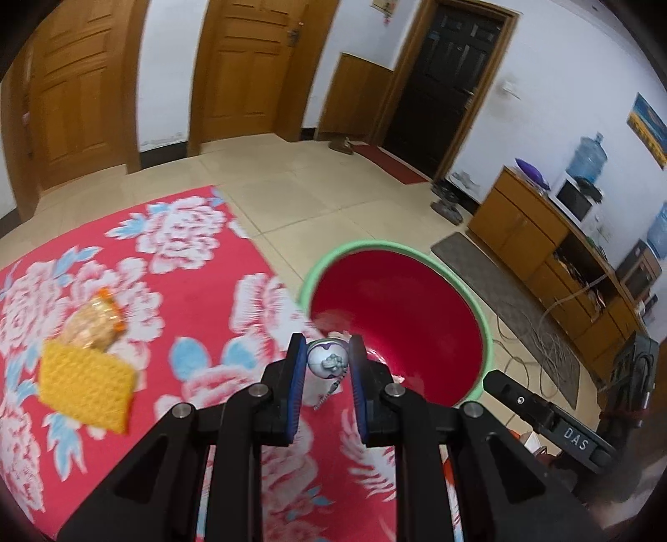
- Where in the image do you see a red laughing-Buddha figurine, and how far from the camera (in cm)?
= no red laughing-Buddha figurine visible
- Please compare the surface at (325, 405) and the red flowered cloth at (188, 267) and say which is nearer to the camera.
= surface at (325, 405)
